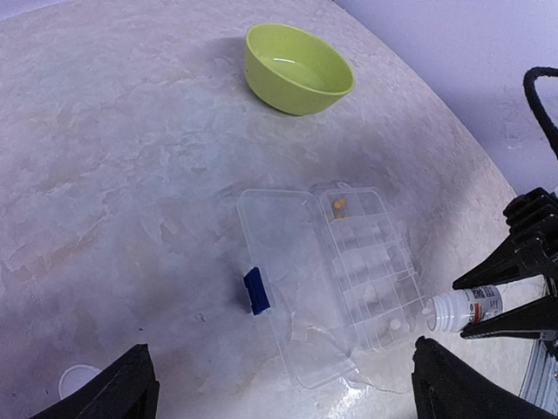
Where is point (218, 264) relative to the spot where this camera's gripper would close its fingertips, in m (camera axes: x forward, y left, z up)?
(0.097, 0.040, 0.016)

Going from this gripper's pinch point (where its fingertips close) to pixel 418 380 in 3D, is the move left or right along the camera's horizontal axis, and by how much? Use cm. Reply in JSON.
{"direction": "right", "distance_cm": 4.6}

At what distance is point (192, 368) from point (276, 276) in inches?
3.22

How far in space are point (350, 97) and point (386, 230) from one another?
0.180 metres

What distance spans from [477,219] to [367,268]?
0.220m

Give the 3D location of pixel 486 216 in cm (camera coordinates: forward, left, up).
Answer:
(36.2, -28.8, -0.8)

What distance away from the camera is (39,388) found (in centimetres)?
11.1

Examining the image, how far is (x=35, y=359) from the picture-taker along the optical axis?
0.385ft

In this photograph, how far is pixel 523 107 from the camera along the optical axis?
446mm

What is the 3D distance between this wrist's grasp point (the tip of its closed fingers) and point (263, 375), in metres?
0.087

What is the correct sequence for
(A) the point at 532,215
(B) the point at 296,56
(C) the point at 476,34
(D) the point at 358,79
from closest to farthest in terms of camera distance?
(A) the point at 532,215 → (B) the point at 296,56 → (D) the point at 358,79 → (C) the point at 476,34

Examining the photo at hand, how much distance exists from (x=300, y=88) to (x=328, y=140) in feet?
0.237

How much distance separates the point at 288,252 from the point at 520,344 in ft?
1.070

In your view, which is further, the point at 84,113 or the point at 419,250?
the point at 419,250

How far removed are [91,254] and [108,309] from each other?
35 mm

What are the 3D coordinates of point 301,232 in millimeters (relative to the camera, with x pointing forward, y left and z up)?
(227, -16, -17)

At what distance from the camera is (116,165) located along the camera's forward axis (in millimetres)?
194

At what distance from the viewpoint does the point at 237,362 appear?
6.48 inches

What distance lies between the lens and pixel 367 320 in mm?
212

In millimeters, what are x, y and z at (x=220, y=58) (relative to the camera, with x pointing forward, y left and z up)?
(296, 63, 160)

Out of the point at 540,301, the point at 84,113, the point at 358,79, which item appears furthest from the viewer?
the point at 358,79

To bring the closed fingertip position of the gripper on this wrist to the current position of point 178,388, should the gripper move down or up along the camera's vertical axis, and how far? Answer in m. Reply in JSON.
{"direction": "down", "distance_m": 0.048}

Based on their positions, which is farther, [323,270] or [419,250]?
[419,250]

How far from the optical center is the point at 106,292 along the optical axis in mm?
154

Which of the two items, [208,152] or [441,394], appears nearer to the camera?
[441,394]

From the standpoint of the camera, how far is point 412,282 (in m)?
0.248

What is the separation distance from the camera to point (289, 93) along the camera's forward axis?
246 millimetres
